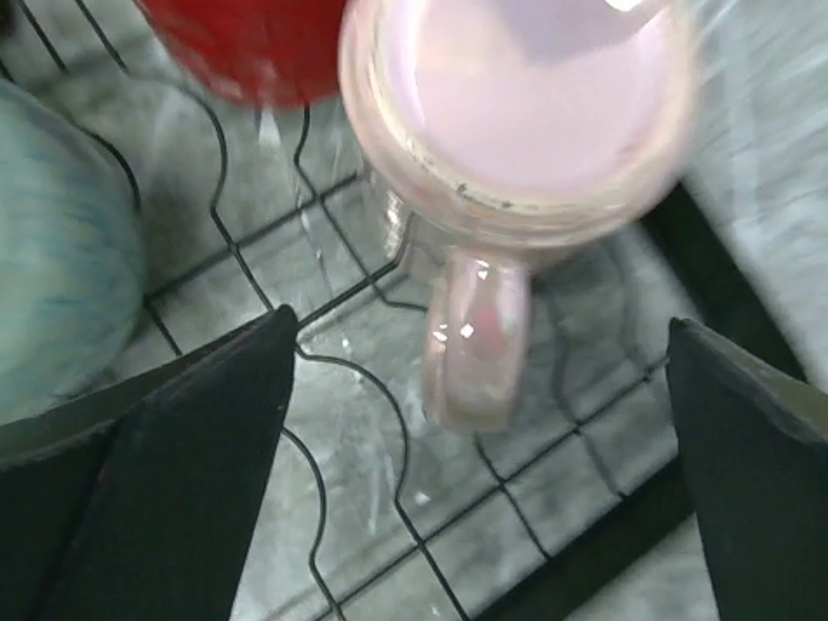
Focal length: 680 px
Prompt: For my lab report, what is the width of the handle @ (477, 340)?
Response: 25 millimetres

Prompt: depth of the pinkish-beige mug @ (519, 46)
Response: 152 millimetres

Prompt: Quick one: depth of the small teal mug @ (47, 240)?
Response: 168 millimetres

